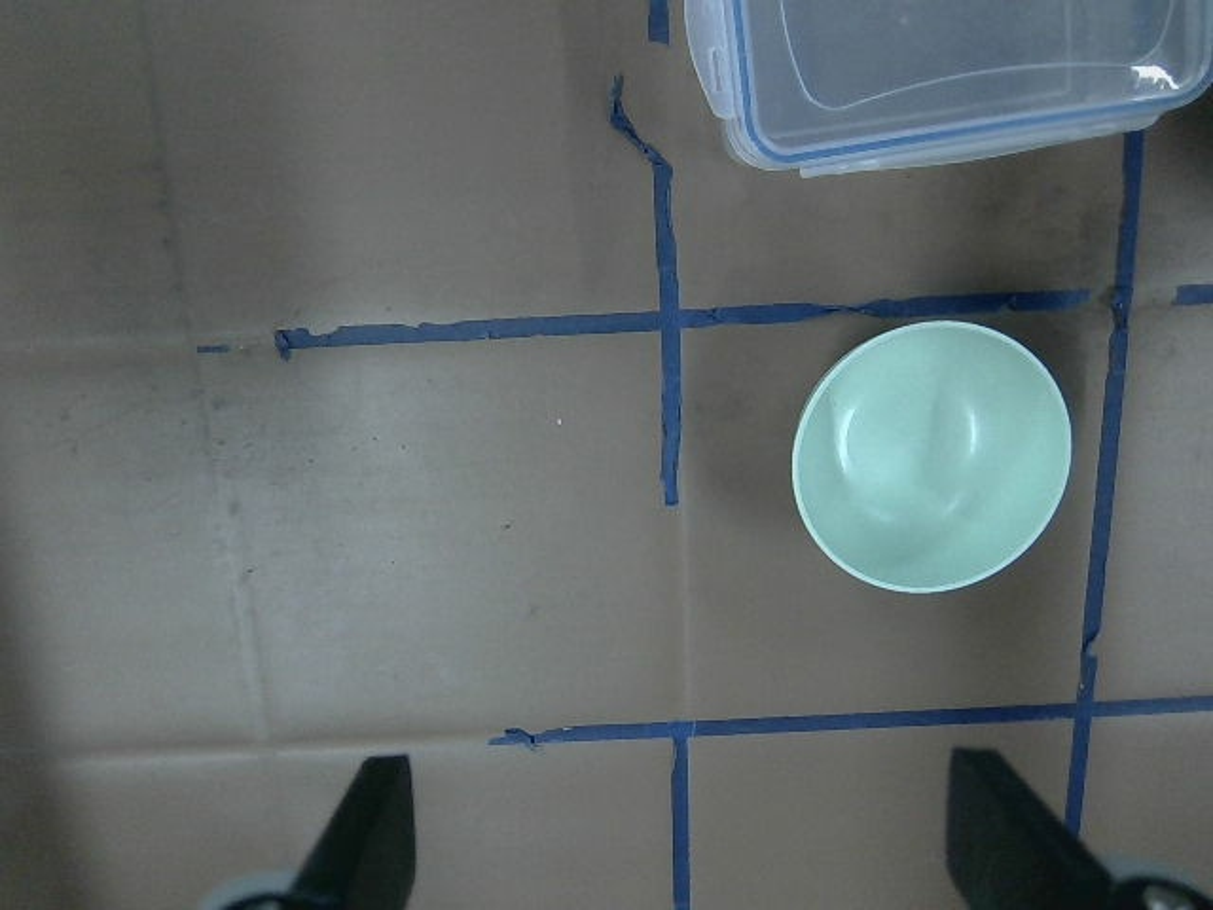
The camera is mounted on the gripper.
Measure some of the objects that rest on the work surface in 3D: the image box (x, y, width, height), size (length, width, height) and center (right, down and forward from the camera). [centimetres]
- light green bowl: [792, 320, 279, 273]; [13.1, 12.1, 5.1]; [16.0, 0.1, 44.8] cm

